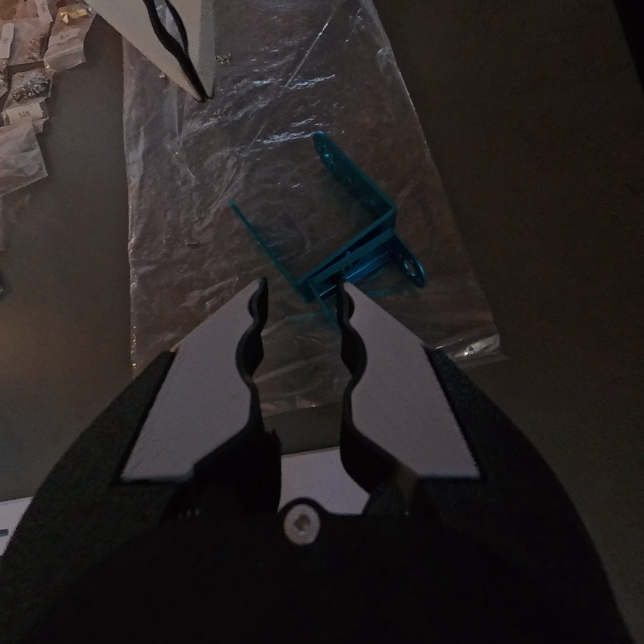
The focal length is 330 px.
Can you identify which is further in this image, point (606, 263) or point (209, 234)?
point (209, 234)

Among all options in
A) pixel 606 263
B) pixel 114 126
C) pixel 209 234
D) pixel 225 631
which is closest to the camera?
pixel 225 631

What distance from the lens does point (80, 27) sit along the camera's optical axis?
23.6 cm

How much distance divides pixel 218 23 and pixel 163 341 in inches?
8.76

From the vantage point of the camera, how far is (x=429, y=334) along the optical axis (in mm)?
149

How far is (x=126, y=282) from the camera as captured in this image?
182 mm

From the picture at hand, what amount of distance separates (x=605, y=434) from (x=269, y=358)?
0.456 feet

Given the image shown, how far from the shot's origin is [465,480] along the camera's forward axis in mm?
64

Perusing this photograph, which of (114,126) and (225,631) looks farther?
(114,126)

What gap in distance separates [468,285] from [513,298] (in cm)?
1.9

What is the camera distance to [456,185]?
16.3cm

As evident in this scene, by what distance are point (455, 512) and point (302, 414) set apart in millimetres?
98

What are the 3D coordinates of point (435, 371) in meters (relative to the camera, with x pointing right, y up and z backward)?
(0.030, -0.013, -0.088)

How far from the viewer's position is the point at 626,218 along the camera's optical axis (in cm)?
14.7

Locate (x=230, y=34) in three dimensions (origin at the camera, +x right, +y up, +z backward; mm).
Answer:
(-62, 195, -212)

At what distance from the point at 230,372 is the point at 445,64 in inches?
8.04

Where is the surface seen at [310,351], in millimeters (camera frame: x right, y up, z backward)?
(-6, -13, -156)

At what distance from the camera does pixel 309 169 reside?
17.9 centimetres

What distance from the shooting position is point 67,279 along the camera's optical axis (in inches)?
7.46

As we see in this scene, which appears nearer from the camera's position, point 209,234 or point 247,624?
point 247,624

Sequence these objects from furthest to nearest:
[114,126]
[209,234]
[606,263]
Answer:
[114,126] > [209,234] > [606,263]

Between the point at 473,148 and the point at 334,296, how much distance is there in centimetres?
10.3

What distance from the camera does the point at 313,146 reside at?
181mm
